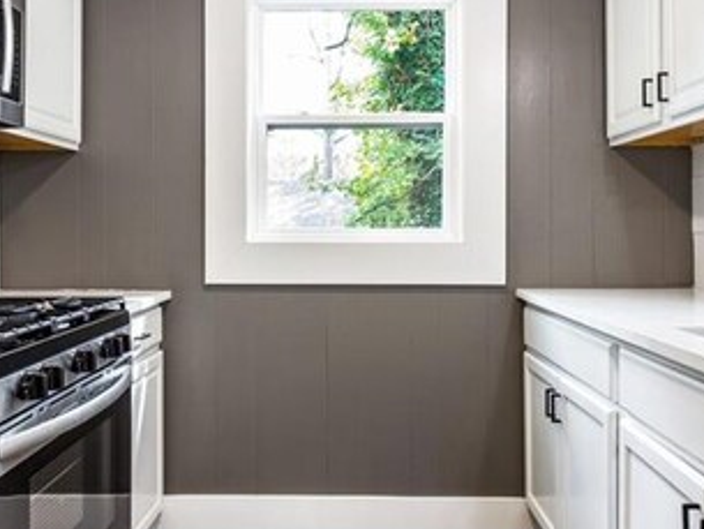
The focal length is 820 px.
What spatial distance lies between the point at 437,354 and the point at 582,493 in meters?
0.90

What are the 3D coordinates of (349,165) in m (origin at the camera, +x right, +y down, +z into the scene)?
(-0.01, -0.37, 3.08)

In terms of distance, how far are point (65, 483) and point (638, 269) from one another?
6.99 ft

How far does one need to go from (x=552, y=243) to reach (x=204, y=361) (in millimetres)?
1354

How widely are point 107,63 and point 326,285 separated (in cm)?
115

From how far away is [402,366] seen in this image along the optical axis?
3.00 meters

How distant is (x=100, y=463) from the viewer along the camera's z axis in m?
1.99

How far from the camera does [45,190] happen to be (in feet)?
9.87

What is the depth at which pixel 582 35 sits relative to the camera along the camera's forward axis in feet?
9.74

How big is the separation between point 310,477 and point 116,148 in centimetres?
140

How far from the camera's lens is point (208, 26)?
9.76 feet

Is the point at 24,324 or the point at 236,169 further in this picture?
the point at 236,169

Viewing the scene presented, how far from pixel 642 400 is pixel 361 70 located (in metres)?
1.77

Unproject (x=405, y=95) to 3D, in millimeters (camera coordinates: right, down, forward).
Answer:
(199, -632, 3060)

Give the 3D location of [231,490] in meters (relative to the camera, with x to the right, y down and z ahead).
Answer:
(-0.44, 0.83, 3.00)

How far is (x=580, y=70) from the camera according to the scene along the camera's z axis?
117 inches

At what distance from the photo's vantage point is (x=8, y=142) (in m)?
2.77

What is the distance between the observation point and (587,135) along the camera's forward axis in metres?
2.99

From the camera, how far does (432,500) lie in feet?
9.80

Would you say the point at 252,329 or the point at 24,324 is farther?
the point at 252,329
